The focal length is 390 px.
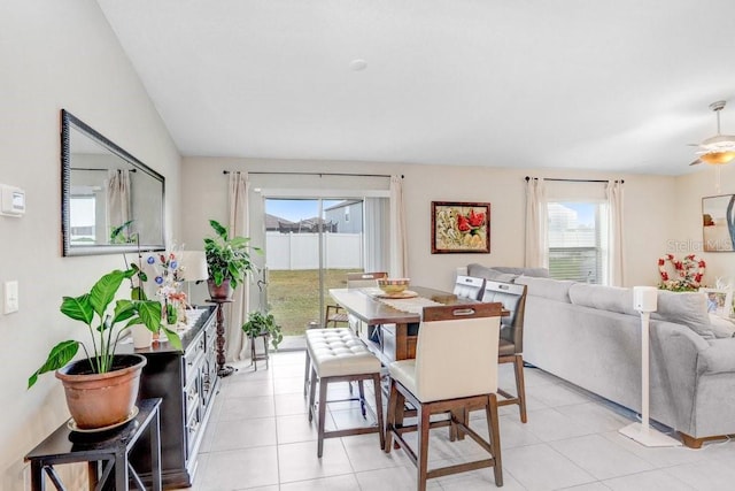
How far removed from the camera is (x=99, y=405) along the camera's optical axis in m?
1.53

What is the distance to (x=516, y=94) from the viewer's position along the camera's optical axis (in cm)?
352

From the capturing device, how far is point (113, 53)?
8.23ft

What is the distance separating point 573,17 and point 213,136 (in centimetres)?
335

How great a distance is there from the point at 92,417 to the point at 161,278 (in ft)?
3.49

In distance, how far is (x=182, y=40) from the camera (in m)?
2.64

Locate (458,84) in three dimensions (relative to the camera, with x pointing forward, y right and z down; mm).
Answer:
(3309, 766, -1350)

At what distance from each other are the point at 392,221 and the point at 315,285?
1289mm

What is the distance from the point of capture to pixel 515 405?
3232mm

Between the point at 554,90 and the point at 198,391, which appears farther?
the point at 554,90

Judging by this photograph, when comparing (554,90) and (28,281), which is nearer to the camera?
(28,281)

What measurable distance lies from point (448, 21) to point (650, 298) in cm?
223

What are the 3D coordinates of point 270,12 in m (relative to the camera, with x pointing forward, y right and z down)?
(2.38, -0.59, -1.41)

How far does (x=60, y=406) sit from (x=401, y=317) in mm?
1718

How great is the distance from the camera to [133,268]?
1860 millimetres

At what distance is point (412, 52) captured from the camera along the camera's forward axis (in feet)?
9.26

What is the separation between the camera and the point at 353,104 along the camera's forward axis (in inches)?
142

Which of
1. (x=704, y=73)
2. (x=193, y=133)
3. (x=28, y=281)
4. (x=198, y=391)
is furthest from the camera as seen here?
(x=193, y=133)

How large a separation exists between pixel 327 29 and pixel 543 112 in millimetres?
2402

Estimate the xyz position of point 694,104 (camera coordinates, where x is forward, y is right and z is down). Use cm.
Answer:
(371, 308, -133)

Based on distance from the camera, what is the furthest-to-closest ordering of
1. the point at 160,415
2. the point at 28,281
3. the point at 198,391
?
the point at 198,391
the point at 160,415
the point at 28,281

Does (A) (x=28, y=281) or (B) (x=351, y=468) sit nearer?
(A) (x=28, y=281)

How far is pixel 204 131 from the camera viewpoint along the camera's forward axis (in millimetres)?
3992
